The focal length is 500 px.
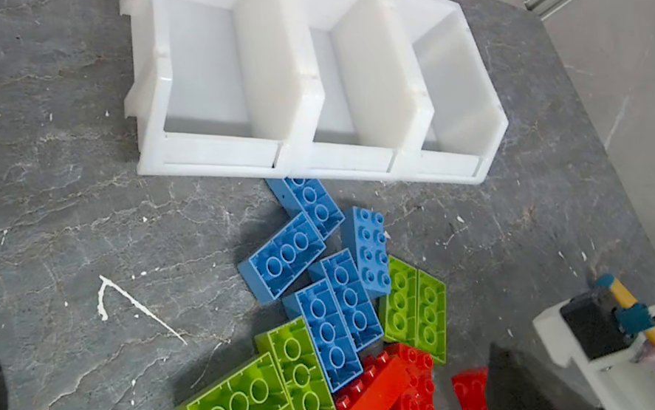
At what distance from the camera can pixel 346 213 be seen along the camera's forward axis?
1.449 ft

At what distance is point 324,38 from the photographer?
51.1 cm

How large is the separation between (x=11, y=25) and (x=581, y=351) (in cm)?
43.1

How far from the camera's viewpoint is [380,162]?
44.6cm

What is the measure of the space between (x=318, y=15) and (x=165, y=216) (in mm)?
256

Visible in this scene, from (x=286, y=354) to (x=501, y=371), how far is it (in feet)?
0.860

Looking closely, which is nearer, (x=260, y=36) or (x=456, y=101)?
(x=260, y=36)

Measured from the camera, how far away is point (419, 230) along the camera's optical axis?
50.9 cm

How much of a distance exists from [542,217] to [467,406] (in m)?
0.266

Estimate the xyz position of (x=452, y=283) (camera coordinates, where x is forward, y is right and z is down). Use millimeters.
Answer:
(511, 113, 63)

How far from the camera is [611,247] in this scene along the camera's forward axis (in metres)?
0.714

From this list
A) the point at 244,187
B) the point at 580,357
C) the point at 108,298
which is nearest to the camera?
the point at 108,298

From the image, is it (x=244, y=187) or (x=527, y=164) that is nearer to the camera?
(x=244, y=187)

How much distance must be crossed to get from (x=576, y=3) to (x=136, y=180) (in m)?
0.833

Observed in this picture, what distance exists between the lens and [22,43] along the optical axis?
0.318m

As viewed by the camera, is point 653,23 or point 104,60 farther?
point 653,23

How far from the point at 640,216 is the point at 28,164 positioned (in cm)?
84.9

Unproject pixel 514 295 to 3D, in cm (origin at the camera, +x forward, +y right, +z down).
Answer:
(56.0, 18.3, 7.8)

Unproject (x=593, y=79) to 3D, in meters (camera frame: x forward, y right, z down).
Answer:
(0.869, 0.432, -0.202)

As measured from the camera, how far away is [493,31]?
0.757 m

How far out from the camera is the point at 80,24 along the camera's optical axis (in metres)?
0.349

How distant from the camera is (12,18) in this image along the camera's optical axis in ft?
1.043

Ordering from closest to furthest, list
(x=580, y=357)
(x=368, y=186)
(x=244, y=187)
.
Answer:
(x=580, y=357), (x=244, y=187), (x=368, y=186)
